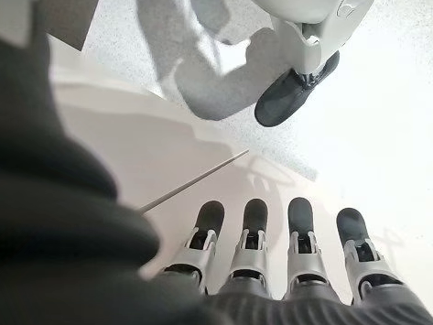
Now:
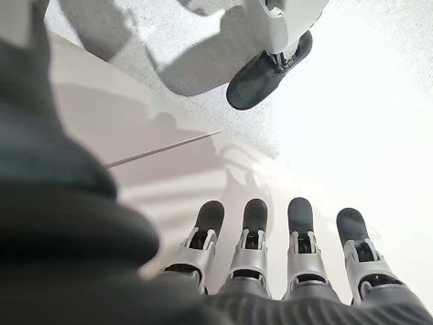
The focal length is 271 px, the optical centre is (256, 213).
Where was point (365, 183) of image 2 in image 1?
[396, 197]
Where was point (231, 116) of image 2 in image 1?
[258, 133]
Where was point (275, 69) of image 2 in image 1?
[303, 86]
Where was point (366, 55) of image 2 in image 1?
[395, 68]
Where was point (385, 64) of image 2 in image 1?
[416, 77]
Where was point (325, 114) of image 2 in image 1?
[353, 129]
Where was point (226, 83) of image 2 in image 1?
[254, 101]
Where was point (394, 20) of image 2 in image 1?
[424, 33]
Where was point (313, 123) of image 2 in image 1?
[340, 137]
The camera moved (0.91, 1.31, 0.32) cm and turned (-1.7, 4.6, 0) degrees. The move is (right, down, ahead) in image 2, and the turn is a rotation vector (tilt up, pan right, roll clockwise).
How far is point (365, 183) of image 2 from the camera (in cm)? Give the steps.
Match in image 1: (396, 197)
Lens distortion: small
Corrected for the turn = (396, 197) rotated by (1.7, -4.6, 0) degrees = (370, 190)
Disparity in y = 190 − 183 = 7 px, too small to triangulate
Estimated depth ≈ 55.1 cm
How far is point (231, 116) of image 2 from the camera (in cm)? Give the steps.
Match in image 1: (258, 133)
Lens distortion: small
Corrected for the turn = (258, 133) rotated by (1.7, -4.6, 0) degrees = (236, 124)
Disparity in y = 124 − 116 = 8 px, too small to triangulate
Estimated depth ≈ 51.3 cm
